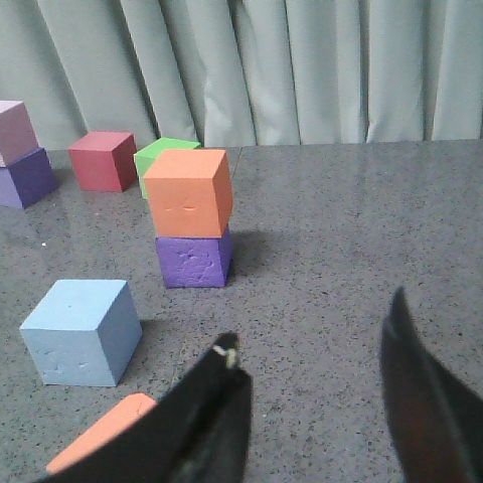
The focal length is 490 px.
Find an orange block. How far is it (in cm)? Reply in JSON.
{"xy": [188, 186], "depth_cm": 42.6}
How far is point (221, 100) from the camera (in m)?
0.738
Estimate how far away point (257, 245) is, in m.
0.548
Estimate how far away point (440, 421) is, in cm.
7.5
